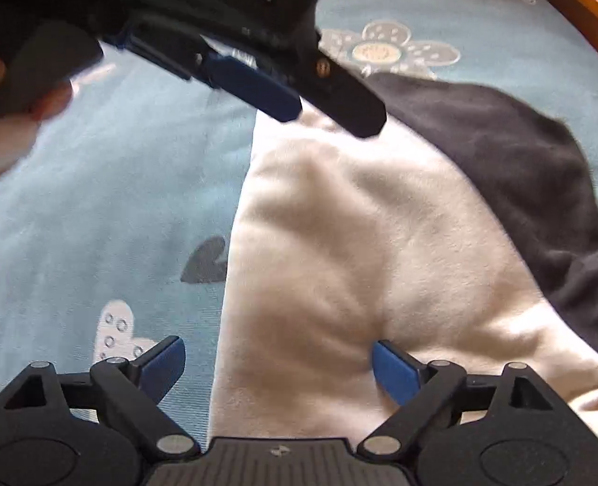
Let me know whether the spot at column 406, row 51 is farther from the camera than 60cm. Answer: No.
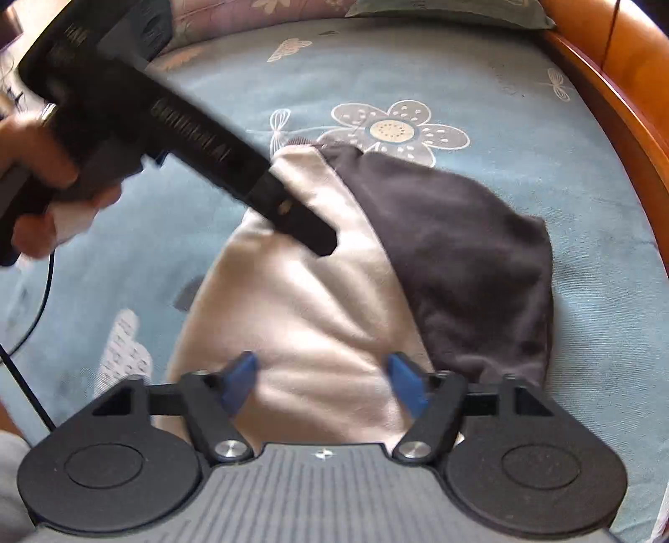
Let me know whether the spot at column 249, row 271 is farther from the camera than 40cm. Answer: No.
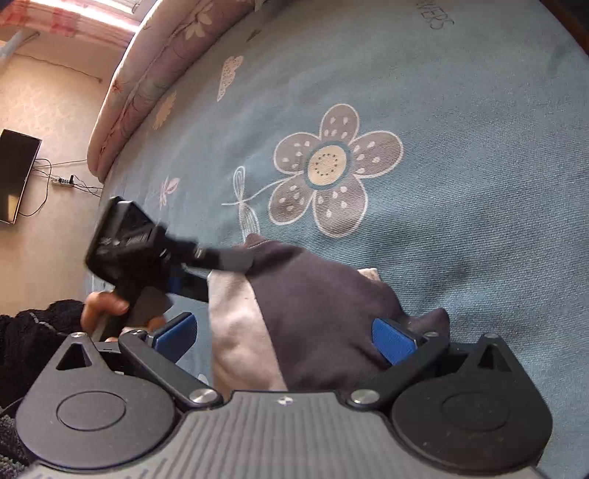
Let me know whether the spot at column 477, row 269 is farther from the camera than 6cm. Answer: Yes.
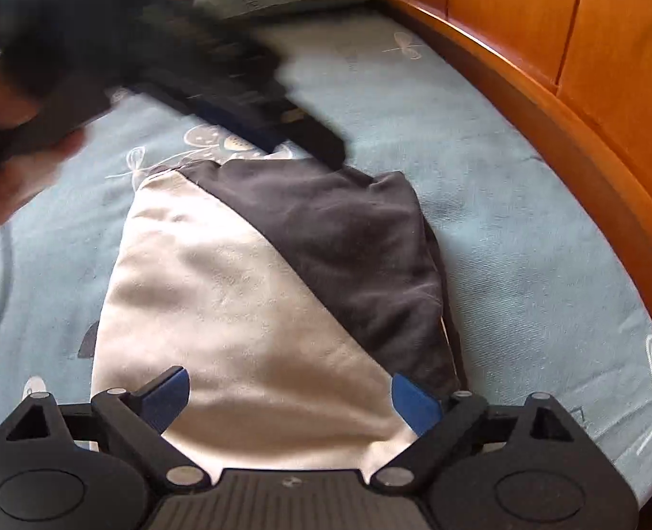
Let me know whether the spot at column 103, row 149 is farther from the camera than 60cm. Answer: No.
